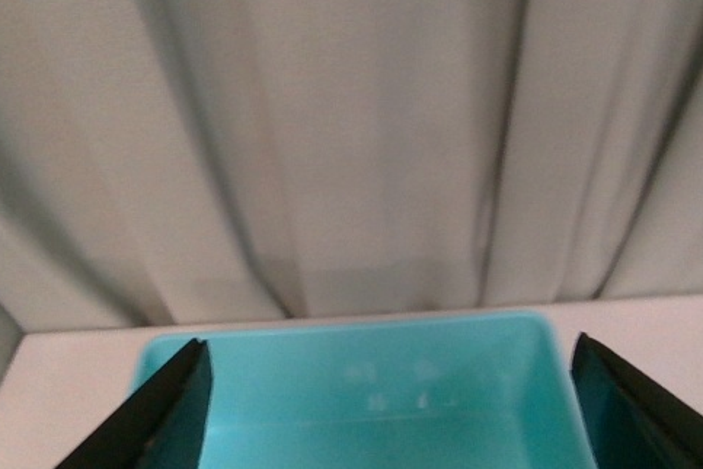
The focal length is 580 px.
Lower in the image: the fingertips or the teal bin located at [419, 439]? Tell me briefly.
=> In the image, the teal bin located at [419, 439] appears lower than the fingertips.
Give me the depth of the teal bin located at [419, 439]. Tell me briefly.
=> Estimated at 0.386 m.
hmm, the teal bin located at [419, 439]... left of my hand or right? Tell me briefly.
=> From what I can see, right.
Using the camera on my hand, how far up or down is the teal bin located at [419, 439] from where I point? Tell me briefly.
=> That's 0.249 m down, gripper frame.
